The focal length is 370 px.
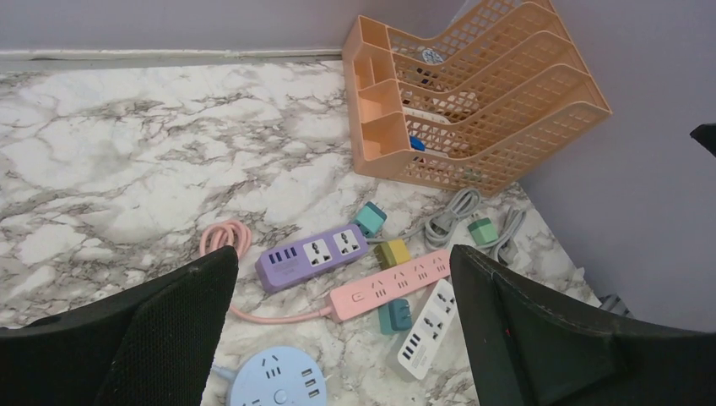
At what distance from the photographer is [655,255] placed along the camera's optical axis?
722mm

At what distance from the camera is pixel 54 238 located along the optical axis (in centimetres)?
40.4

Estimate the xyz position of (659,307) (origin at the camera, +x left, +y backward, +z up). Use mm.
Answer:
(-612, -741, -204)

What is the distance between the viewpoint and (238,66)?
25.34 inches

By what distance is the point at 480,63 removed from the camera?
75.0 centimetres

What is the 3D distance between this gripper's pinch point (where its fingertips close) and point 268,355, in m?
0.32

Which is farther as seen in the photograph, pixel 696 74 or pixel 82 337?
pixel 696 74

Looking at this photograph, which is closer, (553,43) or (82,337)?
(82,337)

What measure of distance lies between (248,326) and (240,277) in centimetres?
6.3

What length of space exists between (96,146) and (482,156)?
58.7cm

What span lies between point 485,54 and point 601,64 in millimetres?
223

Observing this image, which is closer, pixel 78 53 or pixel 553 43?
pixel 78 53

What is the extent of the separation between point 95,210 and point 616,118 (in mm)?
887

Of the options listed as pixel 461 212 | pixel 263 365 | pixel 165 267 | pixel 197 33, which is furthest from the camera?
pixel 461 212

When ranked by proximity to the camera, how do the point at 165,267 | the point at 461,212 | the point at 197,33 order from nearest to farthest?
the point at 165,267, the point at 197,33, the point at 461,212

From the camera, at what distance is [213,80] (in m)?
0.60

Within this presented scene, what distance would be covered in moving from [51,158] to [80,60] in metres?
0.17

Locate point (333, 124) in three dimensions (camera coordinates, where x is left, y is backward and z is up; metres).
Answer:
(0.051, -0.677, 0.153)

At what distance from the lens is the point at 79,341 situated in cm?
6.4

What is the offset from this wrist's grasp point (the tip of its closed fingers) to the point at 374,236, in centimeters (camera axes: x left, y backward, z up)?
(-2.8, -43.9, -2.7)

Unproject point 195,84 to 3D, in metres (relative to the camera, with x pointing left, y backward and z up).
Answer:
(0.267, -0.586, 0.199)

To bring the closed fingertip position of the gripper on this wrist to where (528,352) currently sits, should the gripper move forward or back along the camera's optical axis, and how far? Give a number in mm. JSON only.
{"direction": "back", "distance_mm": 64}

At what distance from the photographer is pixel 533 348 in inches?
3.24

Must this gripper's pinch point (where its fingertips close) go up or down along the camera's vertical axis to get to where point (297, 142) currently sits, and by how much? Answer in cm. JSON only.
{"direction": "up", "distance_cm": 12.9}

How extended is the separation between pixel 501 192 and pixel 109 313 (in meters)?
0.81

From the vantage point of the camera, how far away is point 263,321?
1.496 feet

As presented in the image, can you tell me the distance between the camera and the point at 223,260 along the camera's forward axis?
0.436 feet
